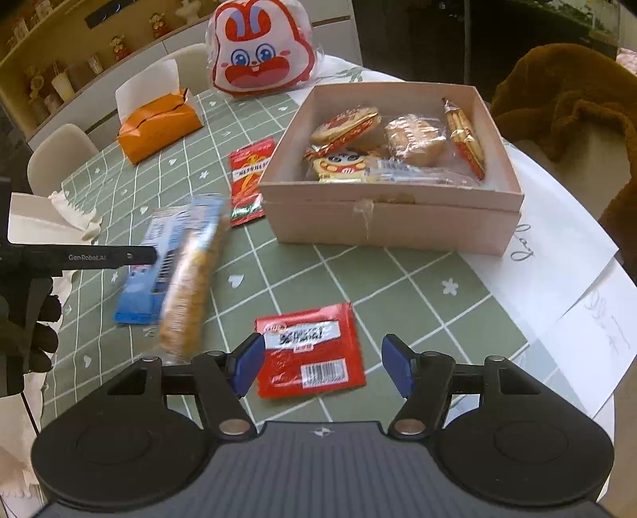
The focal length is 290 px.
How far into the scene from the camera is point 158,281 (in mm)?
251

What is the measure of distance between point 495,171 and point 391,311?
0.520 ft

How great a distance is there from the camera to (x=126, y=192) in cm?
40.1

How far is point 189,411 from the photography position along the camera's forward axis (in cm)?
18.3

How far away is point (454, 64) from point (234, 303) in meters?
2.387

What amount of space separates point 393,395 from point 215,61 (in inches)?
23.21

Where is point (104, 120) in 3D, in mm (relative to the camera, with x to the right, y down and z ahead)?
(-972, -666, 944)

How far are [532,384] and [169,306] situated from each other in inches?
9.37

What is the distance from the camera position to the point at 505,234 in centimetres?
19.4

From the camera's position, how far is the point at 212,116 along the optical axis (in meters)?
0.477

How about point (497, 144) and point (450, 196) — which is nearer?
point (450, 196)

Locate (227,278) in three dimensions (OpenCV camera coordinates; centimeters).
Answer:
(-8.4, 0.8, 25.6)

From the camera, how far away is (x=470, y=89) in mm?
264

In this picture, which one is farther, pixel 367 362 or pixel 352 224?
pixel 352 224

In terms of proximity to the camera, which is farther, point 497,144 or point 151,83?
point 151,83

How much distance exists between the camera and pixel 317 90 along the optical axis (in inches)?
12.16

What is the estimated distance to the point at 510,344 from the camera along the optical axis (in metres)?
0.176

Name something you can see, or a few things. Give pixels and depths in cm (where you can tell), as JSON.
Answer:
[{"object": "table", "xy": [398, 279], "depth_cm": 22.2}, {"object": "clear-wrapped biscuit pack", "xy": [191, 295]}]
